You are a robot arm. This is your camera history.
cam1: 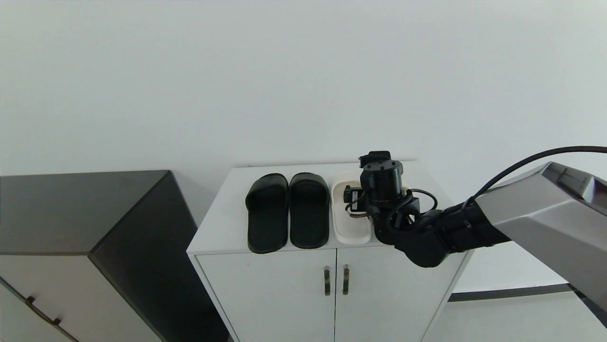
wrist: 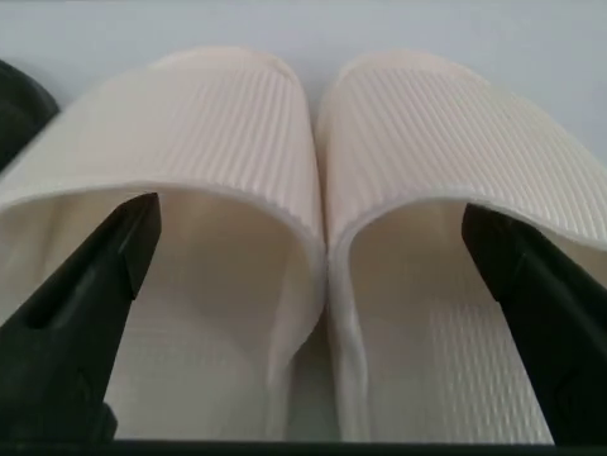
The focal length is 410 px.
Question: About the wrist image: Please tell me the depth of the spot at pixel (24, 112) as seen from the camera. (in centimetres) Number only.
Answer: 13.6

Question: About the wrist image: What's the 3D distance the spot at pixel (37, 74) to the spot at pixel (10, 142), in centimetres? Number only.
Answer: 5.2

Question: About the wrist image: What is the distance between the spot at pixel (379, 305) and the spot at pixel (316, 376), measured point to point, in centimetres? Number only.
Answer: 3.6

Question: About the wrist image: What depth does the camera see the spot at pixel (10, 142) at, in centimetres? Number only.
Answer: 12.5

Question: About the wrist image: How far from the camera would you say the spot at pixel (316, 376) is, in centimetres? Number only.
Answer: 15.5

